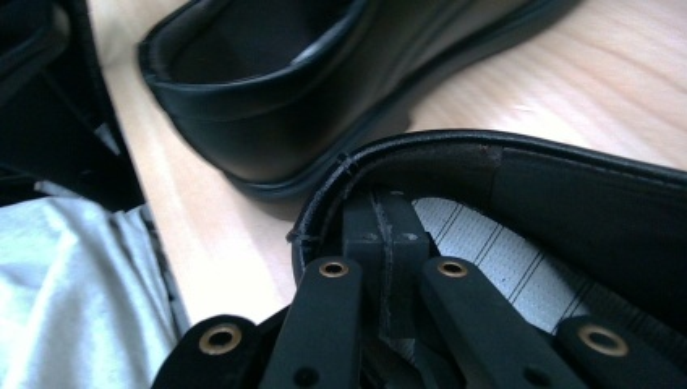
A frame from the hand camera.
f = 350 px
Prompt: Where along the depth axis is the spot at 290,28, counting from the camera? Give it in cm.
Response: 18 cm

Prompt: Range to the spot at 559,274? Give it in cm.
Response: 12 cm

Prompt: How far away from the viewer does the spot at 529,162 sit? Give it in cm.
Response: 10 cm

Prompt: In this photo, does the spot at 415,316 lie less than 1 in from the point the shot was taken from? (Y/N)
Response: N

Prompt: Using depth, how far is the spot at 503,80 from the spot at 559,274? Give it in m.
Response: 0.10 m

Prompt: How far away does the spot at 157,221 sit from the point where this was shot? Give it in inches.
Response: 9 in

